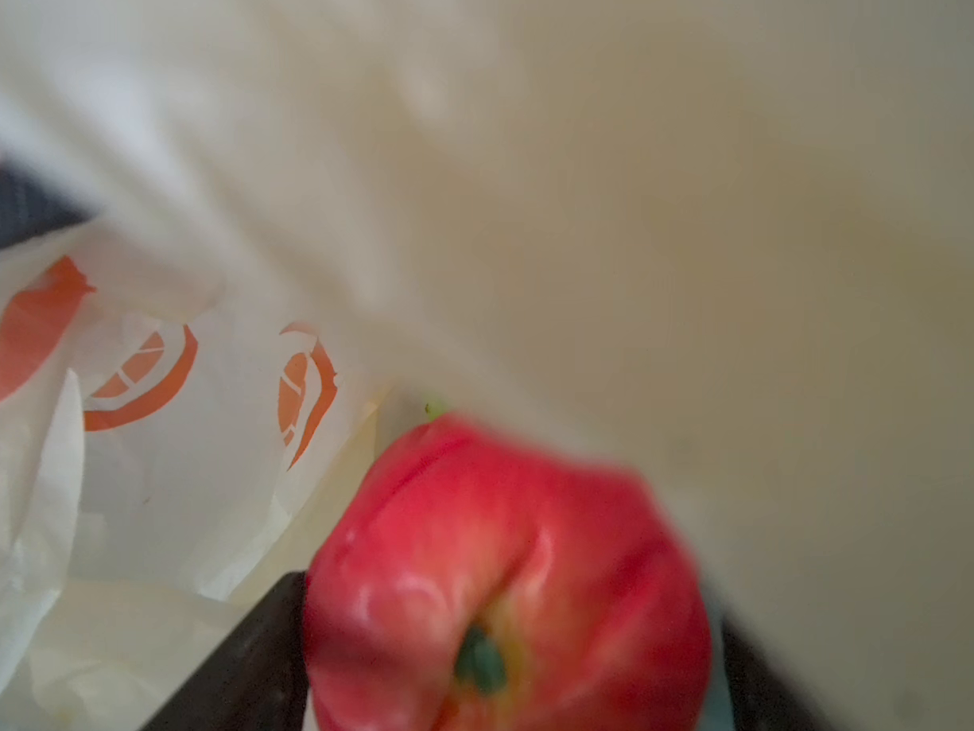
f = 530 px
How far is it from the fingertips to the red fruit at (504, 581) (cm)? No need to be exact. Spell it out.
two centimetres
